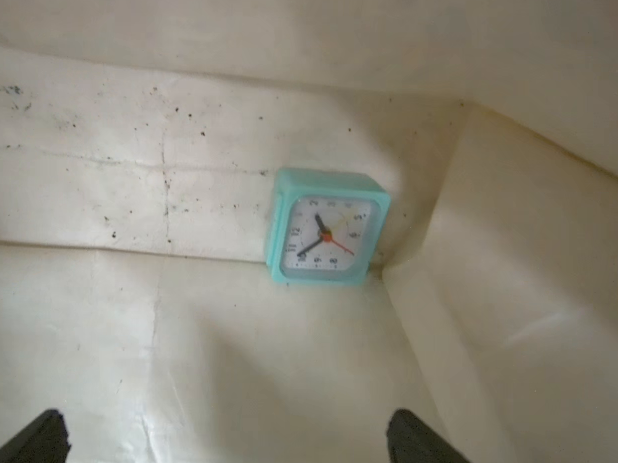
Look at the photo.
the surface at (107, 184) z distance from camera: 17.3 cm.
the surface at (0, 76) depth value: 13.4 cm.
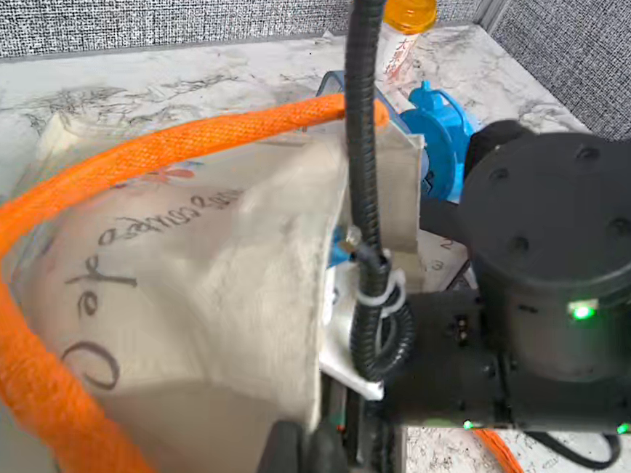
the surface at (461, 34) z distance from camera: 82.9 cm.
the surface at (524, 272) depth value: 13.6 cm.
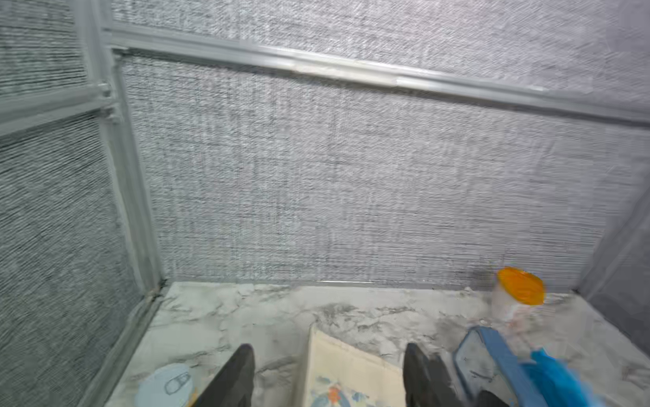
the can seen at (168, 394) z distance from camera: 36.6 cm.
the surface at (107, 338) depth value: 49.5 cm.
